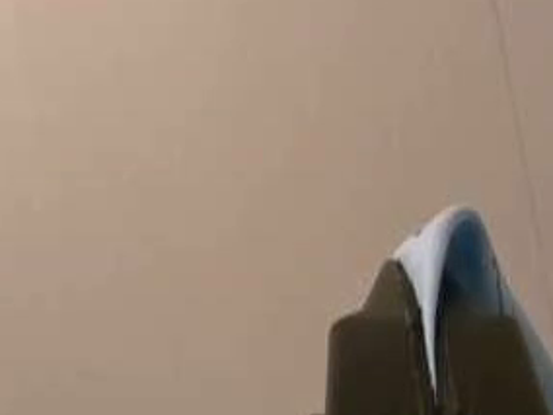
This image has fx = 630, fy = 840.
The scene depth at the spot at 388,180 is sixty-five centimetres.
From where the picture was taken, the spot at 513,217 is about fifty-five centimetres away.
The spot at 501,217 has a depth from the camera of fifty-six centimetres.
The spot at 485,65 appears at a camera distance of fifty-seven centimetres.
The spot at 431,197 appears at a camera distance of sixty-two centimetres.
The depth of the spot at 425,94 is sixty-one centimetres.
